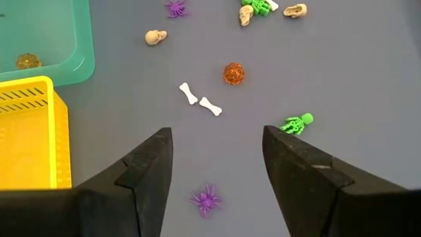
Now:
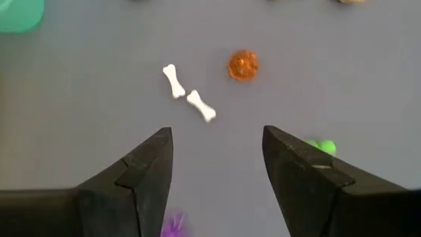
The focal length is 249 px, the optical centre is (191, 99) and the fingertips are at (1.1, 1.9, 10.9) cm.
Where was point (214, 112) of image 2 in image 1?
[220, 109]
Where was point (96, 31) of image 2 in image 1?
[131, 71]
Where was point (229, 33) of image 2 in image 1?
[219, 54]
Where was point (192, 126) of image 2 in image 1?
[205, 121]
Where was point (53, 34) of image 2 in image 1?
[103, 78]
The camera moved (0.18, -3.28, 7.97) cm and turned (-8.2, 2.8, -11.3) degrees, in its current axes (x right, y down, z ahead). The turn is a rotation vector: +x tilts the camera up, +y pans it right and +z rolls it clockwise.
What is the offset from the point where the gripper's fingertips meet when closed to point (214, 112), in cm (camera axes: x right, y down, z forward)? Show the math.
In image 1: (220, 109)
Lens distortion: small
With the camera's turn undone = (220, 109) rotated by (8.2, -2.8, 11.3) degrees = (209, 78)
Shift in y = 78 − 112 = -34 px
Pixels from centre = 78 − 99 = -21 px
Depth = (focal length × move down − pixels from centre × move ahead) / shift = (249 × (-3.28) − (-21) × 7.97) / (-34) = (-816.72 − (-167.37)) / (-34) = -649.35 / (-34) = 19.1 cm
Right of the camera = (x − centre x) × depth / focal length = (214 − 191) × 19.1 / 249 = 1.8 cm
Down from the camera = (y − centre y) × depth / focal length = (112 − 99) × 19.1 / 249 = 1.0 cm
Offset = (right, down, depth) − fingertips = (1.8, 1.0, 19.1) − (1.1, 1.9, 10.9) = (0.7, -0.9, 8.2) cm
Is that point where the fingertips would close? no
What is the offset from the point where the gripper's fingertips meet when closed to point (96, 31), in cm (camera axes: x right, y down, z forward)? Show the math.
In image 1: (131, 71)
Lens distortion: small
With the camera's turn undone = (131, 71) rotated by (8.2, -2.8, 11.3) degrees = (127, 21)
Shift in x = 127 − 96 = 31 px
Pixels from centre = 127 − 191 = -64 px
Depth = (focal length × move right − pixels from centre × move ahead) / shift = (249 × 0.18 − (-64) × 7.97) / 31 = (44.82 − (-510.08)) / 31 = 554.9 / 31 = 17.9 cm
Right of the camera = (x − centre x) × depth / focal length = (96 − 191) × 17.9 / 249 = -6.8 cm
Down from the camera = (y − centre y) × depth / focal length = (31 − 99) × 17.9 / 249 = -4.9 cm
Offset = (right, down, depth) − fingertips = (-6.8, -4.9, 17.9) − (1.1, 1.9, 10.9) = (-7.9, -6.8, 7.0) cm
Is that point where the fingertips would close? no
